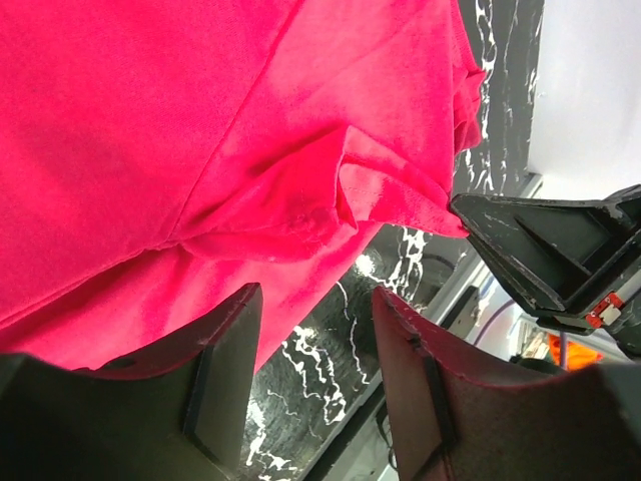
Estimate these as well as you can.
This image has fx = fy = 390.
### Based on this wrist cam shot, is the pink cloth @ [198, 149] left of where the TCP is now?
Yes

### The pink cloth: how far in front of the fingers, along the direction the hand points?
Approximately 45 mm

